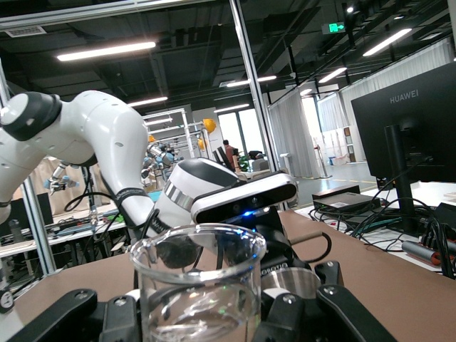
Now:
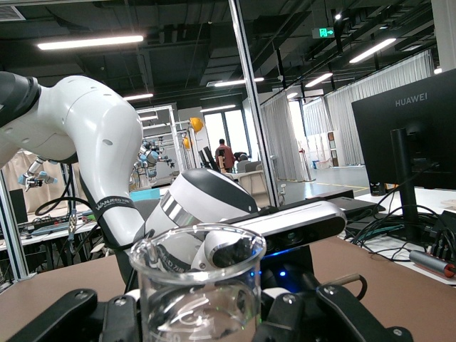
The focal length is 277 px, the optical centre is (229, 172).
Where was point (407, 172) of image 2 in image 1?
[402, 166]
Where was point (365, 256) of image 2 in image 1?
[361, 248]
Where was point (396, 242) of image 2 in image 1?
[394, 234]
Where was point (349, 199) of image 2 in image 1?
[353, 194]
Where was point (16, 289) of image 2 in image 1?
[44, 283]
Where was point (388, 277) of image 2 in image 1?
[379, 266]
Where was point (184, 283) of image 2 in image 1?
moved
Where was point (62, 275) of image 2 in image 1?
[85, 270]
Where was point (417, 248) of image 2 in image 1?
[411, 239]
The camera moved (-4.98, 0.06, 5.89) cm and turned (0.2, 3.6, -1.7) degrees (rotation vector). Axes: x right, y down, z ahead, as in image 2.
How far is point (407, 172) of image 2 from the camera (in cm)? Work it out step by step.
Same point in image 1: (402, 166)
Lens distortion: small
With the camera's turn undone = (402, 166) rotated by (-0.2, -3.6, 1.7) degrees = (379, 172)
Parallax in x = 379 − 407 = -28 px
Pixels from centre = 379 − 229 = 150 px
Depth = (focal length × move right − pixels from centre × move ahead) / parallax = (277 × (-4.98) − 150 × 5.89) / (-28) = (-1379.46 − 883.5) / (-28) = -2262.96 / (-28) = 80.8 cm
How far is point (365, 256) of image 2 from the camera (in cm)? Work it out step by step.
Same point in image 1: (361, 248)
Lens distortion: small
With the camera's turn undone = (361, 248) rotated by (-0.2, -3.6, 1.7) degrees = (338, 251)
Parallax in x = 338 − 365 = -27 px
Pixels from centre = 338 − 229 = 109 px
Depth = (focal length × move right − pixels from centre × move ahead) / parallax = (277 × (-4.98) − 109 × 5.89) / (-27) = (-1379.46 − 642.01) / (-27) = -2021.47 / (-27) = 74.9 cm
